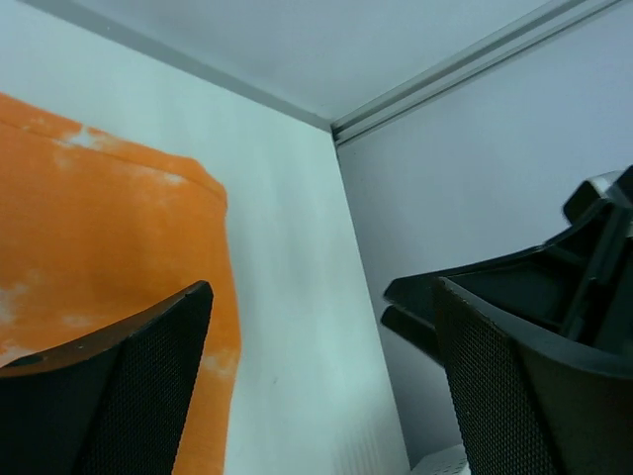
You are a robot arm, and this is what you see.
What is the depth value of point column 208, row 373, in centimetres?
~19.2cm
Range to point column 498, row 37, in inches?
~16.8in
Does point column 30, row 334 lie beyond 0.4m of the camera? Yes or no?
no
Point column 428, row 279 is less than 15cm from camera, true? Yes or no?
no
